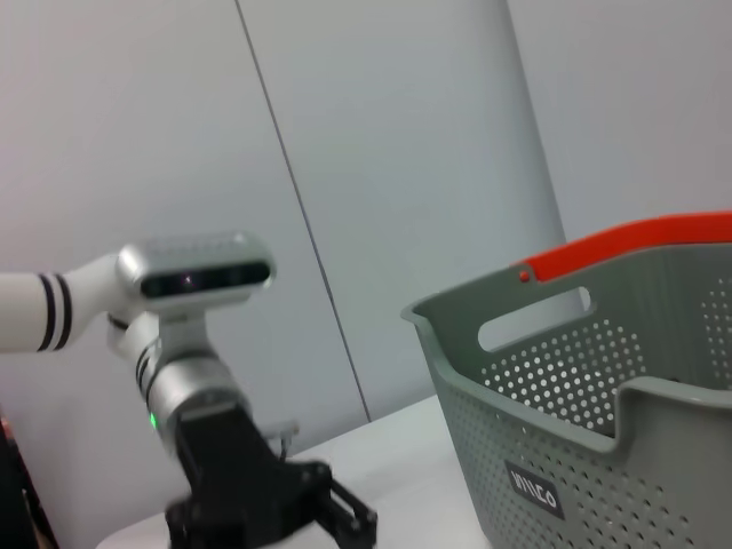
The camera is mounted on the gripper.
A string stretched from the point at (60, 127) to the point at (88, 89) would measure 52 mm.
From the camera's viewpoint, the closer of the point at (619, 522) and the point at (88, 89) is the point at (619, 522).
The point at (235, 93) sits 828 mm from the camera.
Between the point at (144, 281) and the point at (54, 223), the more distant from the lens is the point at (54, 223).
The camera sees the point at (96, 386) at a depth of 809 mm.
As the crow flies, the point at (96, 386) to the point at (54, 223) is 191 mm.
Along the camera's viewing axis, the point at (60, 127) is 773 mm out.
